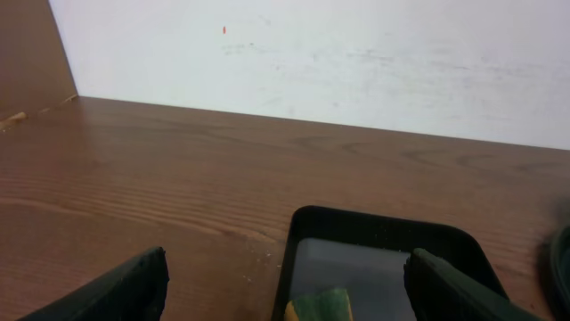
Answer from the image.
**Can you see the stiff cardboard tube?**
No.

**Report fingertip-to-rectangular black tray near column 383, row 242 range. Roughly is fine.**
251 millimeters.

